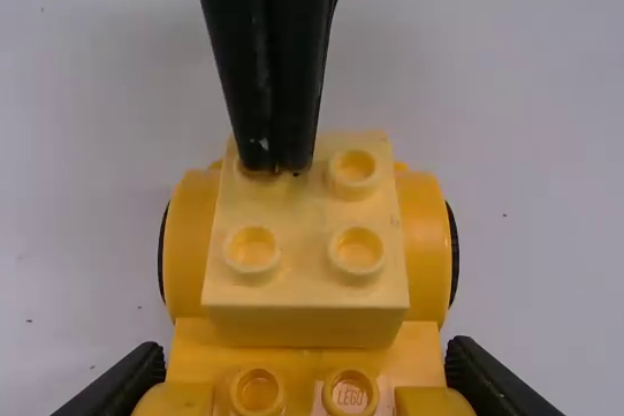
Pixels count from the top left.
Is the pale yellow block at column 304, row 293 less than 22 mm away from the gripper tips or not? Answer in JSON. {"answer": false}
